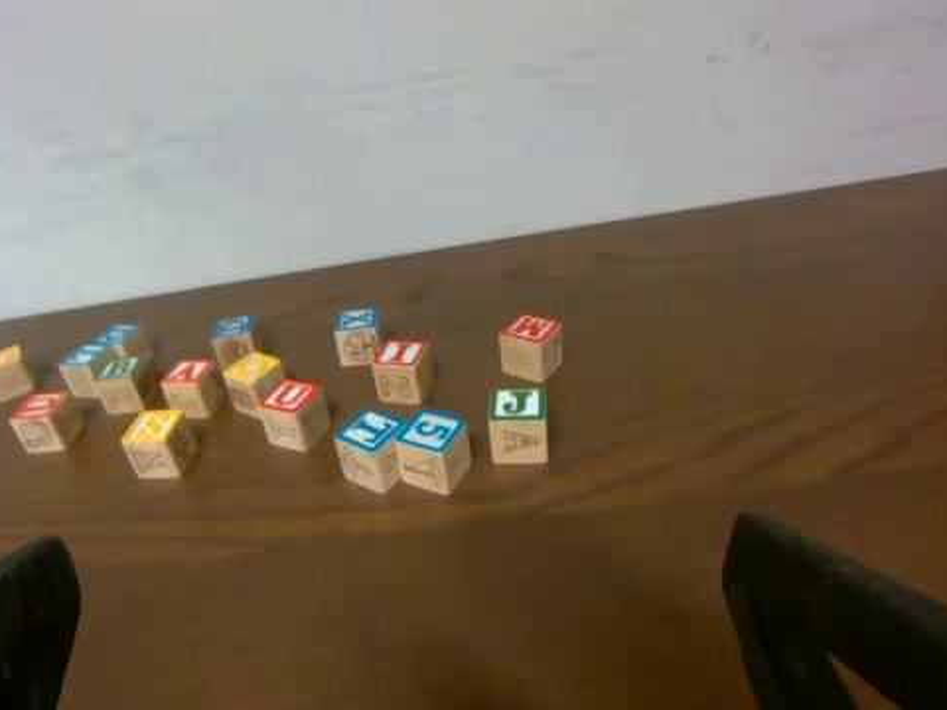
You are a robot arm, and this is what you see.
To line the yellow-faced cube at pixel (160,444) up with the gripper, the robot's other arm would have to move it in this image to the right.
Direction to move the gripper sideways, away from the butterfly cube at pixel (365,436): right.
